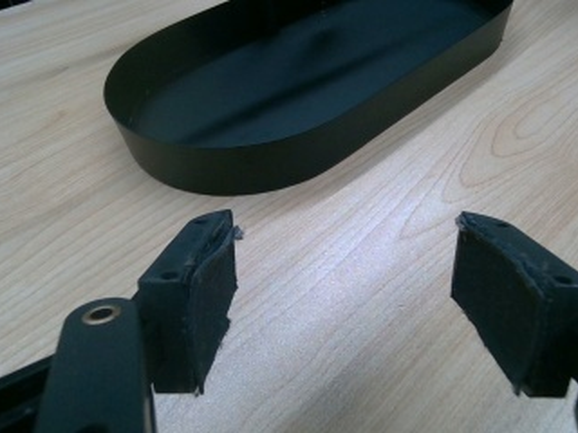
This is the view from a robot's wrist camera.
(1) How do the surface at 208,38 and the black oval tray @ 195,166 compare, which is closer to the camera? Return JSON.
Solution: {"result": "black oval tray @ 195,166"}
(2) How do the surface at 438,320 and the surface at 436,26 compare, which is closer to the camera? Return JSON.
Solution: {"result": "surface at 438,320"}
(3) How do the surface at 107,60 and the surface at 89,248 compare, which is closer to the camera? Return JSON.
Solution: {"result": "surface at 89,248"}
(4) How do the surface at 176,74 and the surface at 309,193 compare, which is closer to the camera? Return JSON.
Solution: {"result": "surface at 309,193"}
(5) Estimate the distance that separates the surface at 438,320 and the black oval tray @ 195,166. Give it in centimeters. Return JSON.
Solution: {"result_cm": 12.4}
